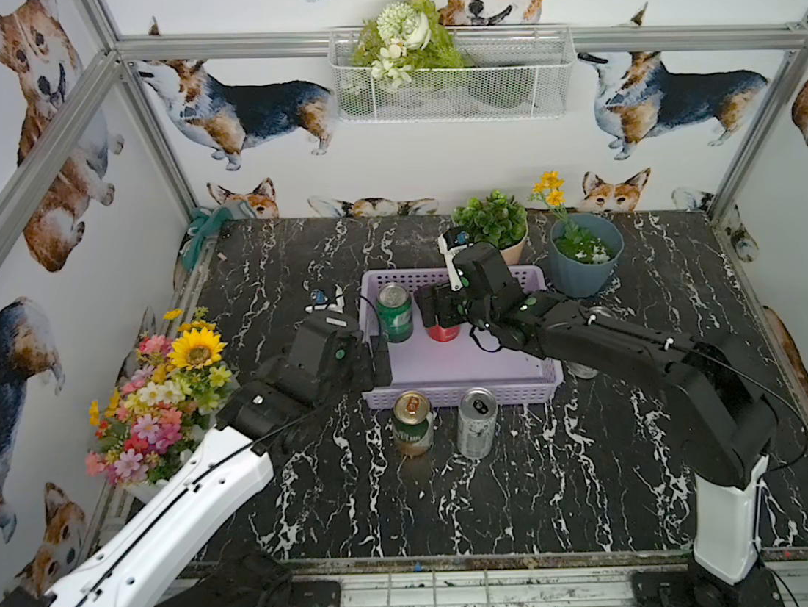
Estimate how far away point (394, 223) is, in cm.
124.2
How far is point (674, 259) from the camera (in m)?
1.169
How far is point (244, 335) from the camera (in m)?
1.051
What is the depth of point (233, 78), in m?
1.013
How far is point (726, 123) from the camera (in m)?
1.106
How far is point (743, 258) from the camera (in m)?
1.208
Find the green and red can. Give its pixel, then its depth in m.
(412, 419), 0.824 m
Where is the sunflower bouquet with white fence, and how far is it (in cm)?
(175, 389), 77.9 cm
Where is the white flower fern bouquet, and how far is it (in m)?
(405, 37), 0.796 m
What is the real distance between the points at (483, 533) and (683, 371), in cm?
45.8
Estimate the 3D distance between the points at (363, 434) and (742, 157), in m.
0.941
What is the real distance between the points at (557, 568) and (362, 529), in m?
0.293
